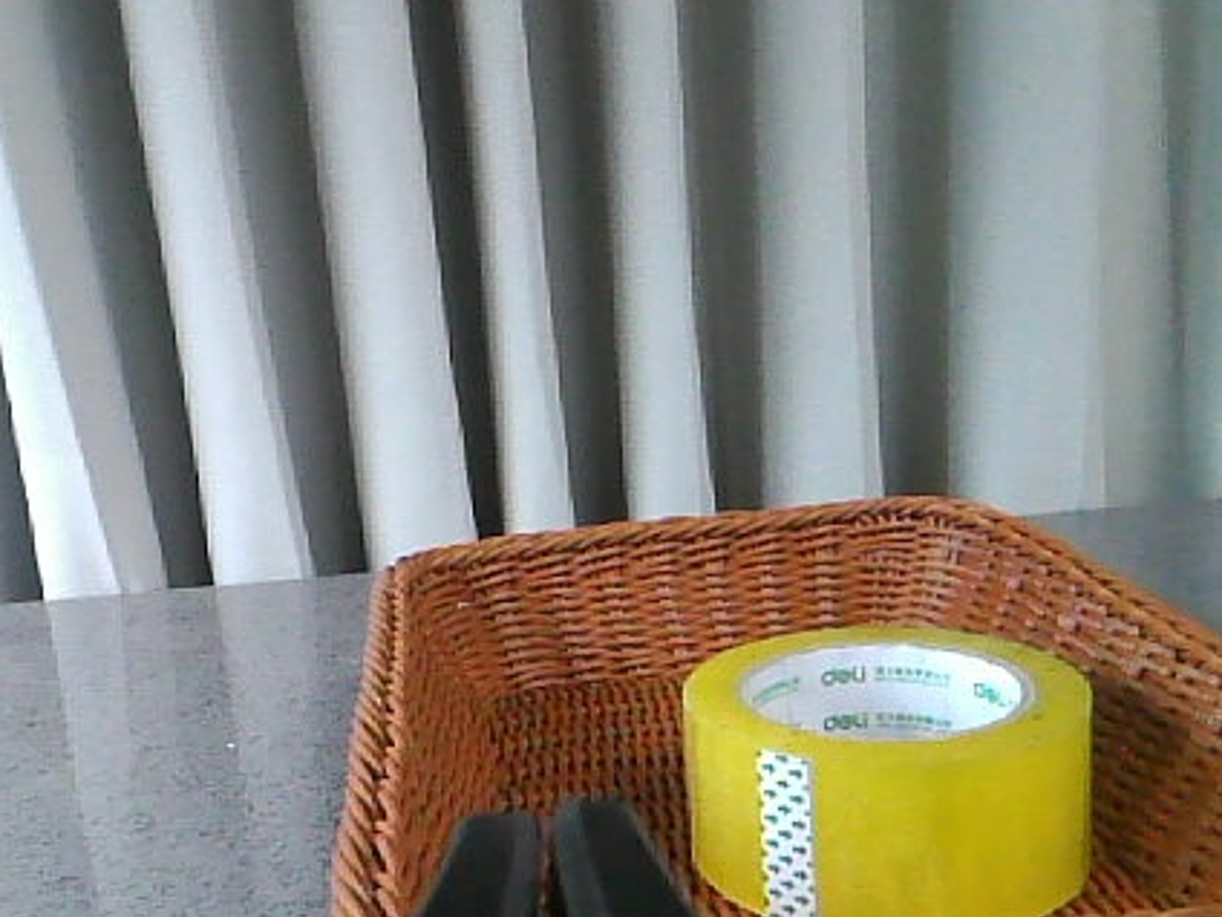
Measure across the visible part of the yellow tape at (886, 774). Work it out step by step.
True span ≈ 10.2 cm
Edge pixels: (690, 781), (1087, 781)
Span in the image = 1087 - 690 = 397 px
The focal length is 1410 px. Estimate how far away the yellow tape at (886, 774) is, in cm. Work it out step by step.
Depth = focal length × true span / span in the image = 1410 × 10.2 / 397 = 36.2 cm
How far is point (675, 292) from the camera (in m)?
0.758
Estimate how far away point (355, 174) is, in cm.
74.2
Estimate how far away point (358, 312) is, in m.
0.766
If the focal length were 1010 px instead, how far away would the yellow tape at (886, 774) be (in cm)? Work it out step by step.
Depth = focal length × true span / span in the image = 1010 × 10.2 / 397 = 25.9 cm
